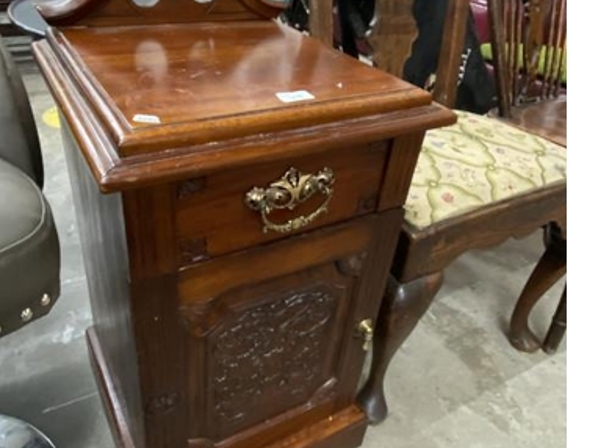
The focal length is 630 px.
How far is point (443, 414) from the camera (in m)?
1.262
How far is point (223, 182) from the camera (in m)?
0.685
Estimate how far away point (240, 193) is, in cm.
70.2
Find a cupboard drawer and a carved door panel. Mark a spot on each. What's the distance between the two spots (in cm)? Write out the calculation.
Cupboard drawer: at (266, 196), depth ~ 70.8 cm
Carved door panel: at (273, 340), depth ~ 90.0 cm
Difference in the image plane ~ 19.9 cm
Depth difference = 90.0 - 70.8 = 19.2 cm
Total distance = sqrt(difference in the image plane**2 + depth difference**2) = sqrt(19.9**2 + 19.2**2) = 27.7 cm
